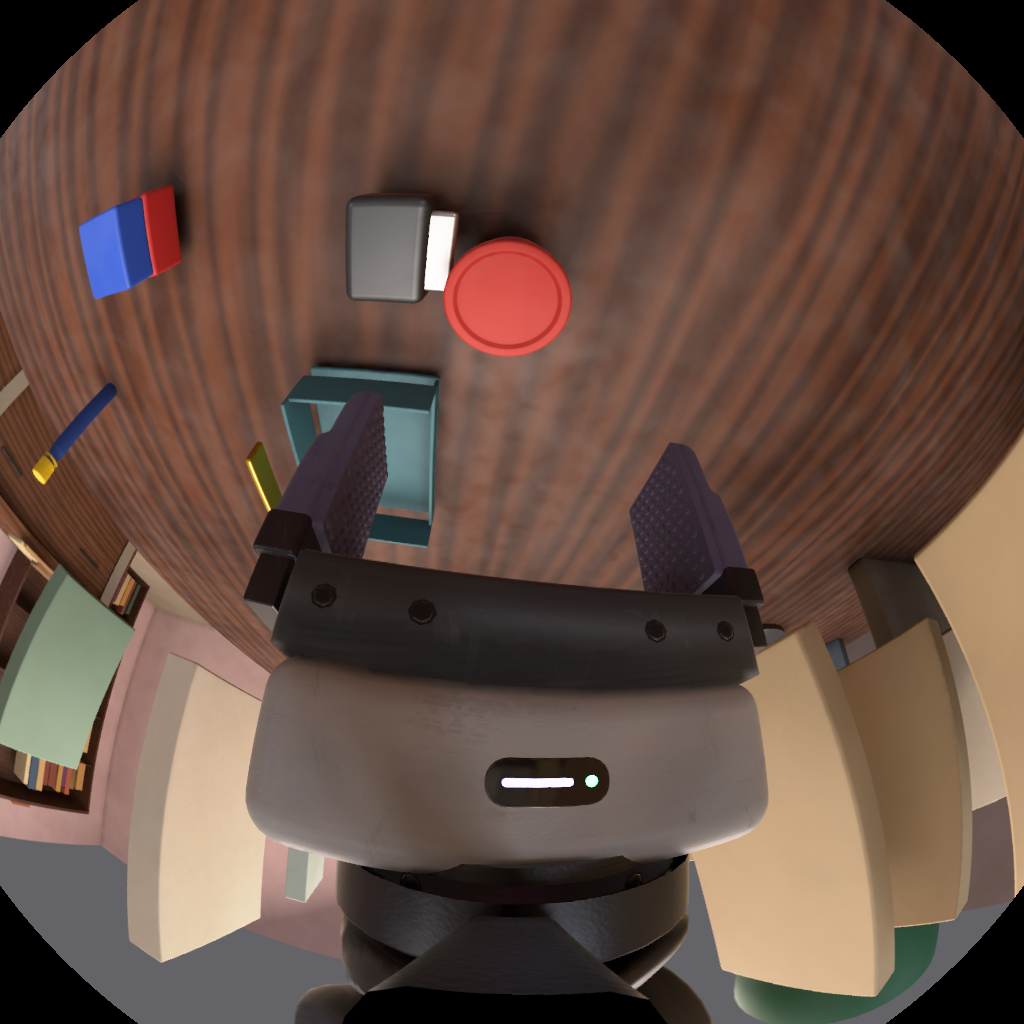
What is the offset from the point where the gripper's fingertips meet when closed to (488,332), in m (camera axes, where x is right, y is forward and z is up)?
(-0.016, 0.055, 0.075)

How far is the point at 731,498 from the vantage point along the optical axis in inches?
13.61

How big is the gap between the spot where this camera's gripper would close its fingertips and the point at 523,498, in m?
0.226

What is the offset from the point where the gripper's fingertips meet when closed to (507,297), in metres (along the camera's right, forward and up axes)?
(-0.006, 0.039, 0.087)

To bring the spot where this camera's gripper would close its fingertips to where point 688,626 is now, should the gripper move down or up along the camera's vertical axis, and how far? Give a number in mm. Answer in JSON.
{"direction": "down", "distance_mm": 42}

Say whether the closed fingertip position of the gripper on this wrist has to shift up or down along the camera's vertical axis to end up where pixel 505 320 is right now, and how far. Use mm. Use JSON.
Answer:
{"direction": "up", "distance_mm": 79}

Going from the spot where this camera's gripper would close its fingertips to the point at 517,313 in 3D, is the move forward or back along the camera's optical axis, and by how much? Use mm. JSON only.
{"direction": "forward", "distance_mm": 46}

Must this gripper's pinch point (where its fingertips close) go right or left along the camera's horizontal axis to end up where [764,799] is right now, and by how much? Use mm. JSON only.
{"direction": "right", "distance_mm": 44}

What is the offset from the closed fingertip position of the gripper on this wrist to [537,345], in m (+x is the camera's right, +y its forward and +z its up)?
(0.010, 0.058, 0.069)

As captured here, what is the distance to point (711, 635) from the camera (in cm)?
6.8

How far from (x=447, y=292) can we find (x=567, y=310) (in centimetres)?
6.0

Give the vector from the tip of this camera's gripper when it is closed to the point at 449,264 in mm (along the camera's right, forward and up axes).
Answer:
(-35, 33, 106)

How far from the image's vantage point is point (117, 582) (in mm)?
1638

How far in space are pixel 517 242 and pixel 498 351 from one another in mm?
61

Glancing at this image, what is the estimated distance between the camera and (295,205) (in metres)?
0.154

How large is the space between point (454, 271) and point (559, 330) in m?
0.061

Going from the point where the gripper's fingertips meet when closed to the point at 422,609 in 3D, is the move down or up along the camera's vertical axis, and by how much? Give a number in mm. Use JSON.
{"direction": "down", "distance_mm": 35}

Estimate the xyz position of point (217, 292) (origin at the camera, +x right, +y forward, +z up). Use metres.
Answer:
(-0.216, 0.189, 0.161)

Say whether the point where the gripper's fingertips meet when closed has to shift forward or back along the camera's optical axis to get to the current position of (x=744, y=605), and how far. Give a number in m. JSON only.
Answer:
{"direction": "back", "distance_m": 0.048}

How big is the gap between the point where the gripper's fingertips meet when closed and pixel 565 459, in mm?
193
